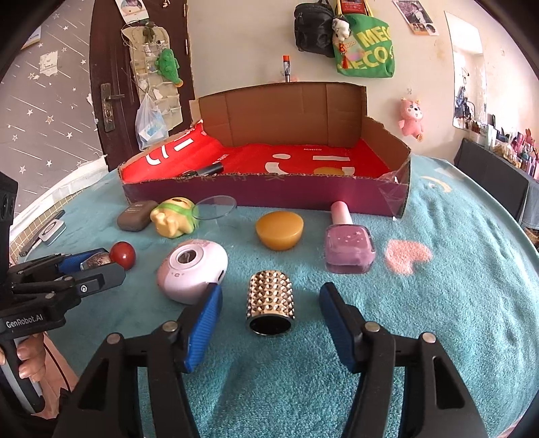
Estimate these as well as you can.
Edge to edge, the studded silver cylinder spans 0.9 inches.
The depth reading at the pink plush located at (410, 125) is 32.8 inches.
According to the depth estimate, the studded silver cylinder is 3.8 inches from the camera.
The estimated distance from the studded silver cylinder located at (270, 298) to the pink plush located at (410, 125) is 49.1 inches.
